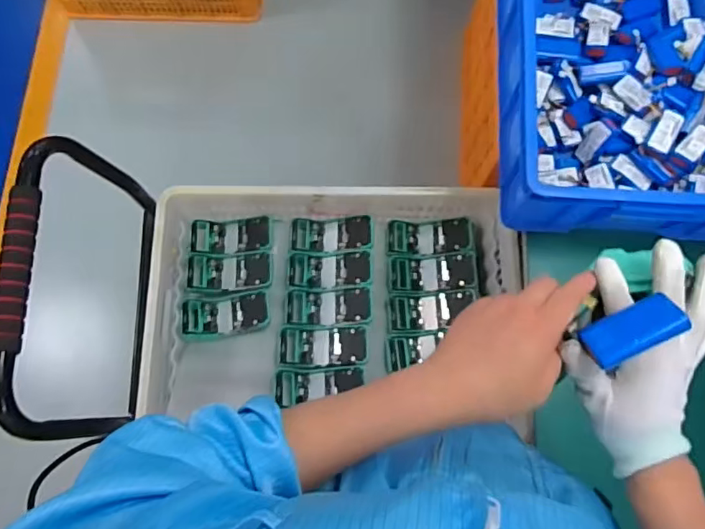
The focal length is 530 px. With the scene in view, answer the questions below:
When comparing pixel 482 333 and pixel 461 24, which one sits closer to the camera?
pixel 482 333

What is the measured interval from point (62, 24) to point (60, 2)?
2.57 inches

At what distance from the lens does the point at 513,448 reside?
0.48m

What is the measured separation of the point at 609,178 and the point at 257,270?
66.6cm

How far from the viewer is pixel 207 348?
3.435 ft

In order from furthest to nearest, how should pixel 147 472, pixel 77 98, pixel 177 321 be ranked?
pixel 77 98 → pixel 177 321 → pixel 147 472

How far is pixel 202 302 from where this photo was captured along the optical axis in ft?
3.52

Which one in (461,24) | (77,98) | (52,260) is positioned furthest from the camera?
(461,24)

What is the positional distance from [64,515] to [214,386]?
0.75 m

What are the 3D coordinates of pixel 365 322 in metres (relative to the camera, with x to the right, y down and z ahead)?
(0.025, 0.113, 1.037)

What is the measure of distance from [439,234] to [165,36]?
4.640ft

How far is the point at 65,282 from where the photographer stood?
4.907 ft

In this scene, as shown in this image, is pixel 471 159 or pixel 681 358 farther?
pixel 471 159

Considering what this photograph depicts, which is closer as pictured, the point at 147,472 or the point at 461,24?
the point at 147,472

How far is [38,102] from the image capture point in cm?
170.5

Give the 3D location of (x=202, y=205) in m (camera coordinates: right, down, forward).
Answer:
(-0.311, -0.123, 1.103)

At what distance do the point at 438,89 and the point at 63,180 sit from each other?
1351 mm

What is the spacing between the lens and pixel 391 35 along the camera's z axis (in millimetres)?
2029

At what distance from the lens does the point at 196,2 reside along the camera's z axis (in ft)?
5.83

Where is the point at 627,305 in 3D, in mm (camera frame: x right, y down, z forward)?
(207, 31, 400)

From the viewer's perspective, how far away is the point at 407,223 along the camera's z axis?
3.723 ft

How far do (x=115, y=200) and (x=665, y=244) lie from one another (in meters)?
1.53

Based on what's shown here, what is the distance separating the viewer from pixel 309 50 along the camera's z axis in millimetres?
2095
